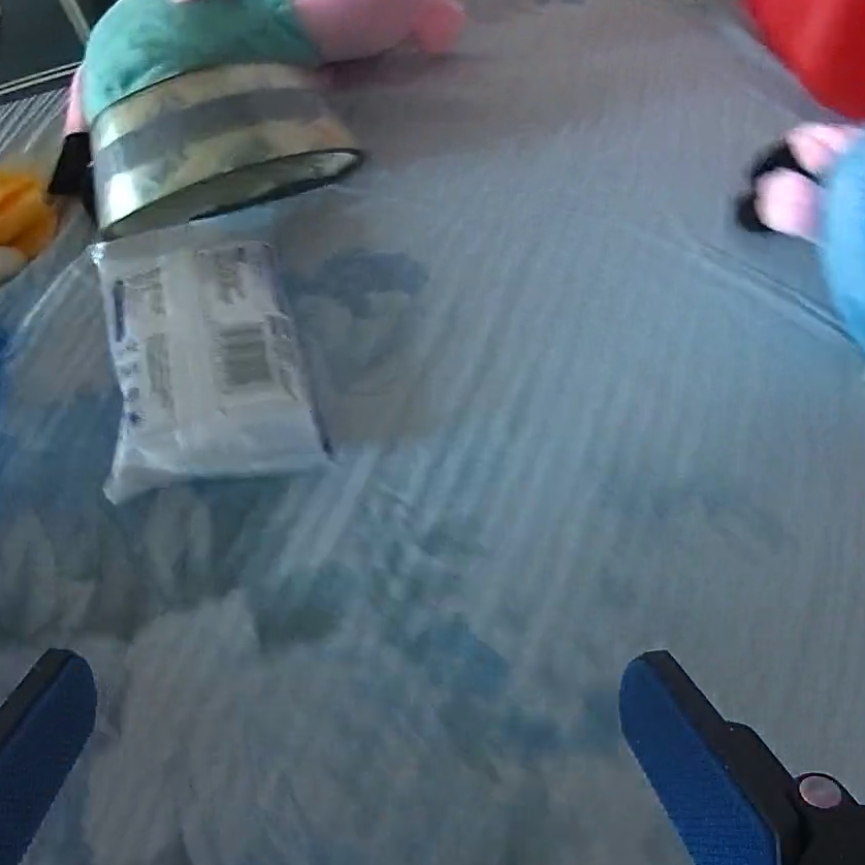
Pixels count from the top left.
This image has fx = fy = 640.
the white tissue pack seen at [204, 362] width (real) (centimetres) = 6.2
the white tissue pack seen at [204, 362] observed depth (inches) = 7.7
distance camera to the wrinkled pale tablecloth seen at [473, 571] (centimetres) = 18.1
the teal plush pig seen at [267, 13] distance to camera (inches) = 8.1
